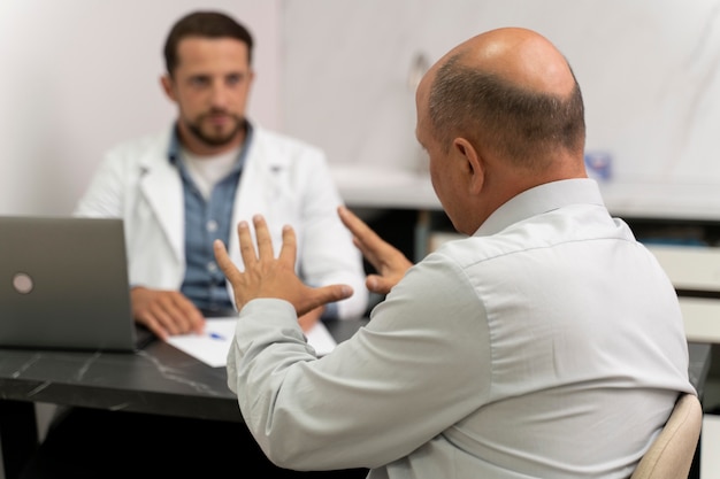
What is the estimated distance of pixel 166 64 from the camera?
2.47 meters

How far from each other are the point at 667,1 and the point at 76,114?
190cm

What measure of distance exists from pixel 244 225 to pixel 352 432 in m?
0.44

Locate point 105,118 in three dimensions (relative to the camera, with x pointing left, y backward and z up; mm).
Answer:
(730, -2621, 346)

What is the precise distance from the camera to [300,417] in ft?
3.64

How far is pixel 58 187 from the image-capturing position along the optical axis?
8.04 feet

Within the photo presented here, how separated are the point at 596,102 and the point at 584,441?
2243 millimetres

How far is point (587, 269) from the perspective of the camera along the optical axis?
106cm

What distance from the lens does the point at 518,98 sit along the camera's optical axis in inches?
42.5

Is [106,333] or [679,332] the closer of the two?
[679,332]

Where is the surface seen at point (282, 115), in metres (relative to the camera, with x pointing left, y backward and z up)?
(0.30, -3.52, 0.48)

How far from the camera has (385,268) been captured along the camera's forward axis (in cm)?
158

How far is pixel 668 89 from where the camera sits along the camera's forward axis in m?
3.03

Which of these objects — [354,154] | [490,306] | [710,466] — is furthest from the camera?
[354,154]

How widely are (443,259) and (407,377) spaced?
14cm

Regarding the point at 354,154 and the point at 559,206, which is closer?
the point at 559,206

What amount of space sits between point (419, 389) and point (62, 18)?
1763 millimetres

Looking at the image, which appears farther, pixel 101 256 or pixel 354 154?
pixel 354 154

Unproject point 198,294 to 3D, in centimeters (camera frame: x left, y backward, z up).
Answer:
(41, -232, -14)

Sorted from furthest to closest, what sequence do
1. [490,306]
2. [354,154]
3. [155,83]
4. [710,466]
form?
[354,154]
[155,83]
[710,466]
[490,306]

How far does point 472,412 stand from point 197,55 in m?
1.58

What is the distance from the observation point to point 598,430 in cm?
105

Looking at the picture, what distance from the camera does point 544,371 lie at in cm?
103
